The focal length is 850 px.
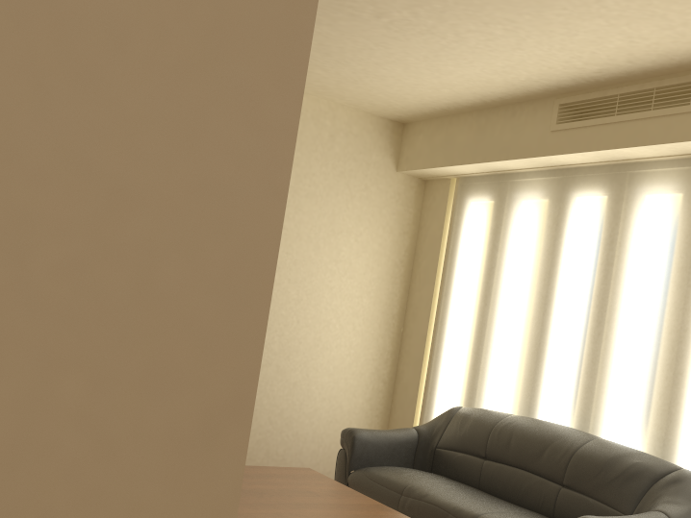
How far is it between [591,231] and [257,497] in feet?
9.18

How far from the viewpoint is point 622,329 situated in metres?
5.09

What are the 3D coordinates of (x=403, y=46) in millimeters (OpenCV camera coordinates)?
(344, -1247, 5064)

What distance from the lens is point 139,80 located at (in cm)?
55

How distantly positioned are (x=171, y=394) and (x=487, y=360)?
5679mm

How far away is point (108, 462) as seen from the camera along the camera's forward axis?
544 mm

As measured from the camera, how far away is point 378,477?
523 cm

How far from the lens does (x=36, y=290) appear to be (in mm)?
519

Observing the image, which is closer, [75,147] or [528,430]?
[75,147]

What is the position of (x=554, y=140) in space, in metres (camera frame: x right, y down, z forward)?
(1.34, -0.76, 5.47)

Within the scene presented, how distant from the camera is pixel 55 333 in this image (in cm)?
53

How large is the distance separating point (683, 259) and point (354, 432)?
232 centimetres

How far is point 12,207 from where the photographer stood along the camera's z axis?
512 mm

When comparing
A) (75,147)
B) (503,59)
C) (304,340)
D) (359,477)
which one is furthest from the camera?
(304,340)

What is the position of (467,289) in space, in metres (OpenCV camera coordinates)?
(0.92, 0.23, 6.42)

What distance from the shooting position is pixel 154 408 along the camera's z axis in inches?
22.0

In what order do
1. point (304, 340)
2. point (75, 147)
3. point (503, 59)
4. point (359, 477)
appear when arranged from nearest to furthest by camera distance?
point (75, 147) < point (503, 59) < point (359, 477) < point (304, 340)

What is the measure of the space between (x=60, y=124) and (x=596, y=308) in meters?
5.10

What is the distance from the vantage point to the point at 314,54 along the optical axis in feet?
18.1

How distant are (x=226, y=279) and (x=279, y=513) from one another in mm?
3349

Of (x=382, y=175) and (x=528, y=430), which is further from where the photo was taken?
(x=382, y=175)

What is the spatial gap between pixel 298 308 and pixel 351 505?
2.66 m
